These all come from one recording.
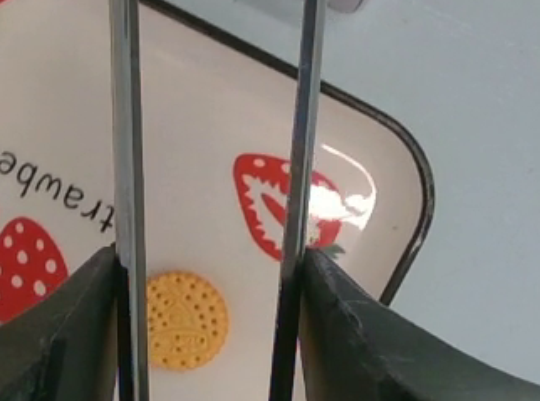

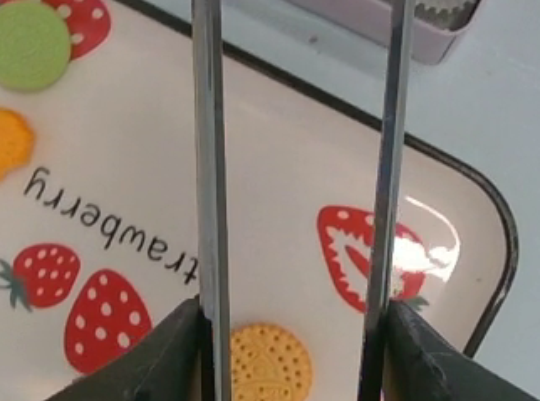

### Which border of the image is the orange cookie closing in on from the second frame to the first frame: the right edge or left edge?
left edge

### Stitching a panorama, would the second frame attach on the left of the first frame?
yes

